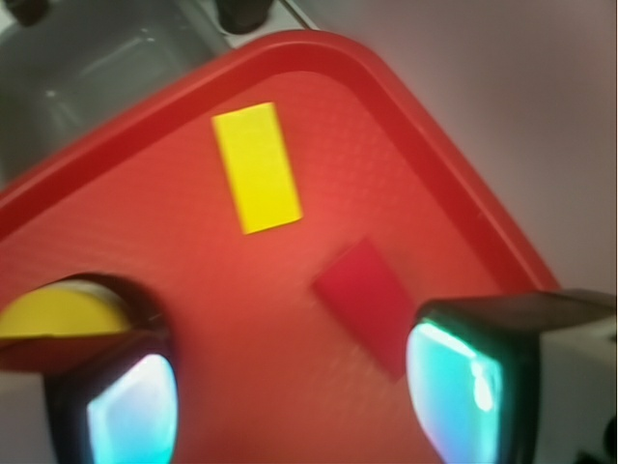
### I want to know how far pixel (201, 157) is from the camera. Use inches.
about 6.8 inches

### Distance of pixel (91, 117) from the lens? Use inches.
about 8.1 inches

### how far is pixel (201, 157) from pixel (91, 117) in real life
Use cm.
about 9.7 centimetres

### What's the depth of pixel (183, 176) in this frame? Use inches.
about 6.7 inches

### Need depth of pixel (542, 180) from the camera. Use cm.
about 16.5 centimetres

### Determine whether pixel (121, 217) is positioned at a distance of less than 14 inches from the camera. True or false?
true

